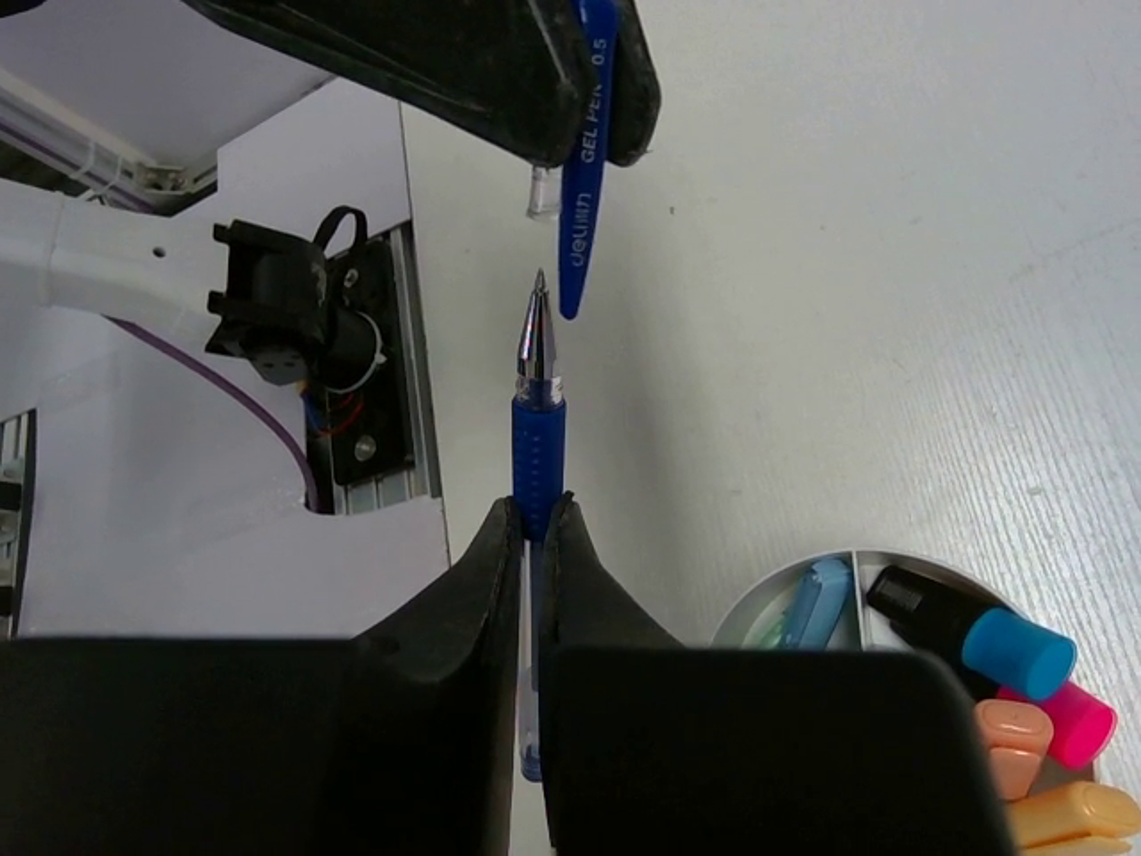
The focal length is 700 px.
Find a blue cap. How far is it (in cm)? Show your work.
Pixel: (1027, 658)
Edge pixels: (1003, 685), (1033, 625)
Span in pixels = √((1033 − 1003)² + (685 − 625)²) = 67 px
Physical span ≈ 2.5 cm
Distance = focal length × physical span / span in pixels = 700 × 2.5 / 67 = 26.1 cm
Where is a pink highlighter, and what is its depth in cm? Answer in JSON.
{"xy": [1083, 721], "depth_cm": 23.6}
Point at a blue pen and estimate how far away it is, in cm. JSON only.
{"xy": [583, 170], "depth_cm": 10.5}
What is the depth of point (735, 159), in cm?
46.7
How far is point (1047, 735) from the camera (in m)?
0.227
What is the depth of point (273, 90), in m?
0.667
